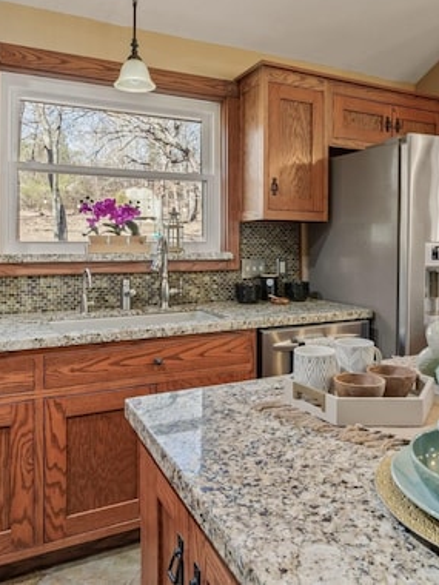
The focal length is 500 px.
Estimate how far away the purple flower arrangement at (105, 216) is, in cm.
274.4
